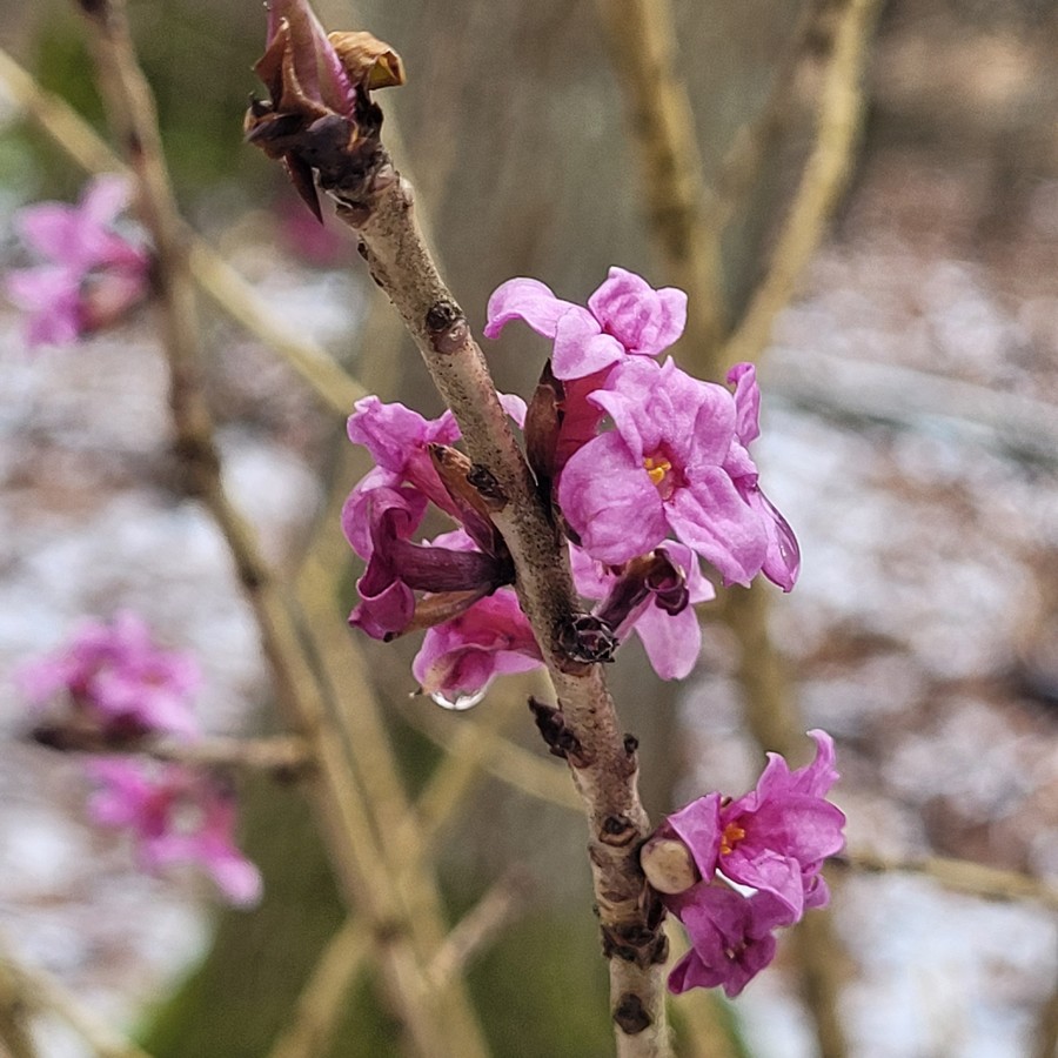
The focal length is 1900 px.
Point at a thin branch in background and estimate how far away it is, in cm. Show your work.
Position in the image: (193, 751)
Endpoints: (31, 735), (313, 761)
Apparent size = sqrt((313 - 31)^2 + (761 - 735)^2) = 283 px
Real size: about 3.0 cm
Distance from the camera = focal length * real size / apparent size = 1900 * 3.0 / 283 = 20.1 cm
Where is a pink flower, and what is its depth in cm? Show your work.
Position in the image: (749, 861)
Endpoints: (674, 990), (829, 736)
Apparent size = sqrt((829 - 674)^2 + (990 - 736)^2) = 298 px
Real size: about 2.0 cm
Distance from the camera = focal length * real size / apparent size = 1900 * 2.0 / 298 = 12.8 cm
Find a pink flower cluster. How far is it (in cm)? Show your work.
Position in the image: (594, 494)
Endpoints: (350, 617), (756, 399)
Apparent size = sqrt((756 - 350)^2 + (617 - 399)^2) = 461 px
Real size: about 3.1 cm
Distance from the camera = focal length * real size / apparent size = 1900 * 3.1 / 461 = 12.8 cm
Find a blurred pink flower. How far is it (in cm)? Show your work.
Position in the image: (118, 680)
Endpoints: (24, 665), (191, 696)
Apparent size = sqrt((191 - 24)^2 + (696 - 665)^2) = 170 px
Real size: about 2.0 cm
Distance from the camera = focal length * real size / apparent size = 1900 * 2.0 / 170 = 22.4 cm
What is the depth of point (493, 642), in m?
0.14
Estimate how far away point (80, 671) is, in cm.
23.0
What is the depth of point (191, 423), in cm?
20.4
